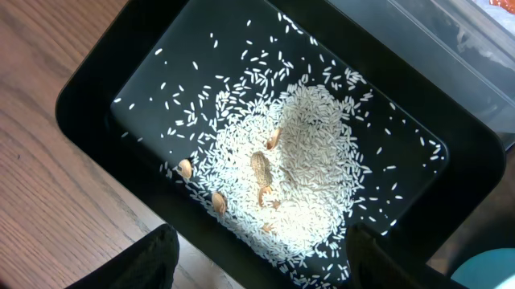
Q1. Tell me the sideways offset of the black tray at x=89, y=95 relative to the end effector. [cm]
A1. 13.2 left

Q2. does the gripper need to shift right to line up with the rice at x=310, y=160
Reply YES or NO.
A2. YES

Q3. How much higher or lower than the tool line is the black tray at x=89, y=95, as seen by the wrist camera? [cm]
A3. 1.8 up

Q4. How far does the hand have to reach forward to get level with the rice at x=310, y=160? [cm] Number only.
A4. 11.1

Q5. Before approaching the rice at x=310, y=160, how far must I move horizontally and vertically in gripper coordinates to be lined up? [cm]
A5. 4.1 right / 3.1 down

